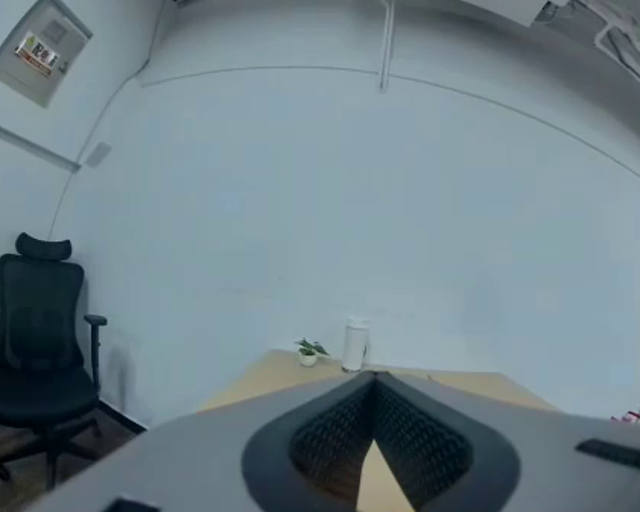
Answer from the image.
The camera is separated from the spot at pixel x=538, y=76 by 83.1 centimeters.
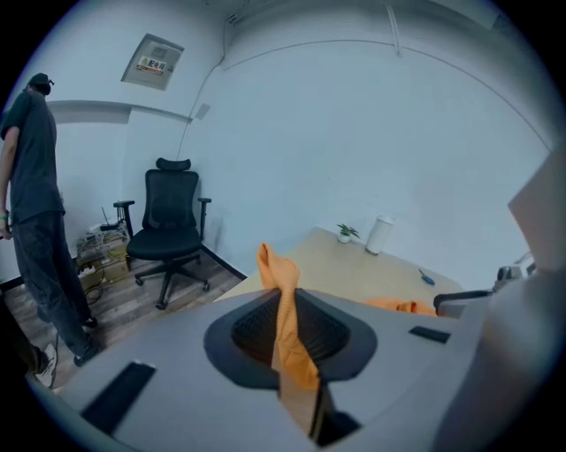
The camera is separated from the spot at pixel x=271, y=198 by 88.4 centimeters.
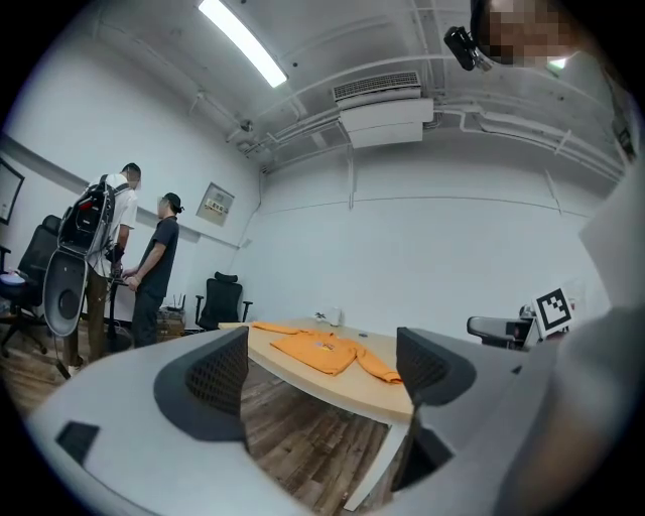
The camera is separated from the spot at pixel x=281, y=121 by 173.1 centimeters.
